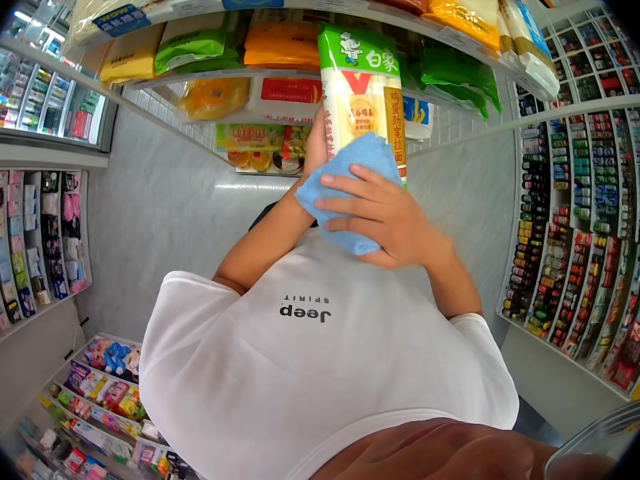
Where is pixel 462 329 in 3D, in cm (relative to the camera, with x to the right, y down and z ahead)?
(22.5, 14.0, 32.0)

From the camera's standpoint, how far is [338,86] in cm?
24.0

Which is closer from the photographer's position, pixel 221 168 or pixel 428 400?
pixel 428 400

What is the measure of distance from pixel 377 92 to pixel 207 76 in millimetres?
279

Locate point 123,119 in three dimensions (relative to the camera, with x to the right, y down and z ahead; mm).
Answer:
(-1392, -871, 1169)

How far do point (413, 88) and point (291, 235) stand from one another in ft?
1.060

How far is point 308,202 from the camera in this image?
1.010 ft

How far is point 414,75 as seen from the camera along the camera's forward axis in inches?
12.87

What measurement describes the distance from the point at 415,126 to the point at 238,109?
1.522 feet

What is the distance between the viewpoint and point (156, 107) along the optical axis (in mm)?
430

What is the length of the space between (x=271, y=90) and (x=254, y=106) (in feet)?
0.199

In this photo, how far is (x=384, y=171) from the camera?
28.3cm

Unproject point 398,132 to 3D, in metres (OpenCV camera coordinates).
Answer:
(0.107, -0.146, 0.302)

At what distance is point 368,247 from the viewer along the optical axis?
10.61 inches

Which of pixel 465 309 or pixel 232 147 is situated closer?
pixel 465 309

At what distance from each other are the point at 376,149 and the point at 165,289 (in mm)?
305

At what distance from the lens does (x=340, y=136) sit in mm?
264

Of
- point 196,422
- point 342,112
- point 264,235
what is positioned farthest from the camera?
point 264,235

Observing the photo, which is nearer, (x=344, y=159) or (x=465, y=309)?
(x=344, y=159)

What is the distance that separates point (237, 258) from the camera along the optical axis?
372 millimetres

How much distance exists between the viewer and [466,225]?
5.405ft

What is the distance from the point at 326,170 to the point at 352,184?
0.035m

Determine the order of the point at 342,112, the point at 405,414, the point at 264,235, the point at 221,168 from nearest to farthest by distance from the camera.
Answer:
1. the point at 405,414
2. the point at 342,112
3. the point at 264,235
4. the point at 221,168
